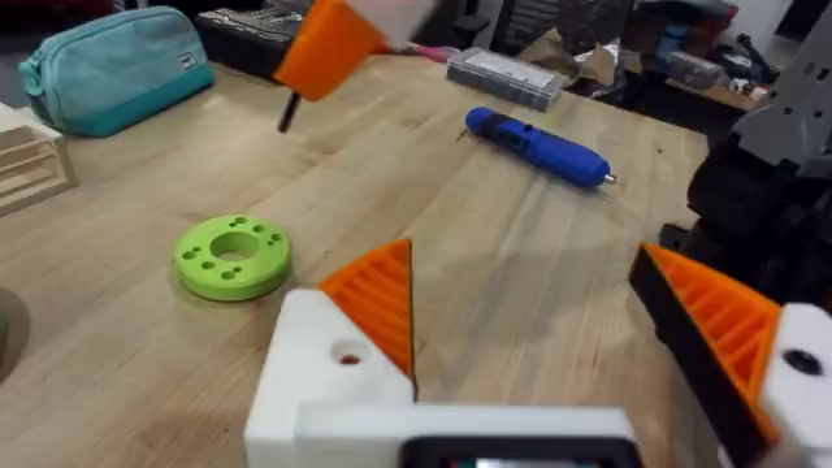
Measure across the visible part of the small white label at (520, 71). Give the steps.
Real size ≈ 14.6 cm
Opposite edges: (472, 56), (549, 81)
Size in the image = sqrt((549 - 472)^2 + (81 - 56)^2) = 81 px
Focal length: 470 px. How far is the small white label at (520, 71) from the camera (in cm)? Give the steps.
Depth = focal length * real size / size in the image = 470 * 14.6 / 81 = 84.7 cm
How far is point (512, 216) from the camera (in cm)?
52.7
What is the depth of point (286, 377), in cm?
14.6
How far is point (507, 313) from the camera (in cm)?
40.4
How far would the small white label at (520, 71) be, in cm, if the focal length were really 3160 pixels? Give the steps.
Depth = focal length * real size / size in the image = 3160 * 14.6 / 81 = 569.6 cm
